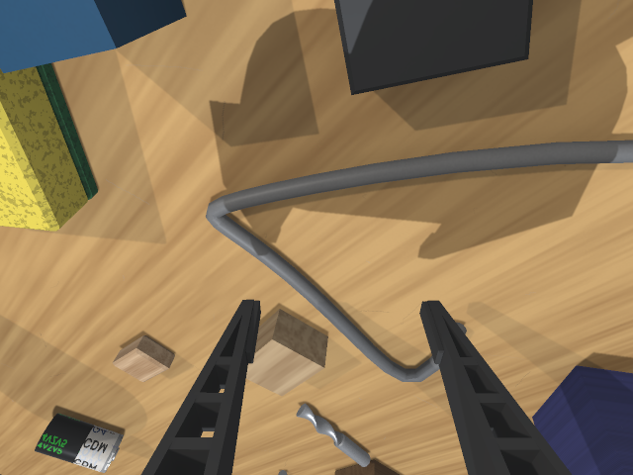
Between the block seen at <286, 353> and the battery seen at <79, 442>, what's closest to the camera?
block
which is deeper the point at <141, 345> or the cube seen at <590, 422>
point at <141, 345>
I'd like the distance from the camera to the point at <589, 77>. Use m. Round it. Digits only.
0.11
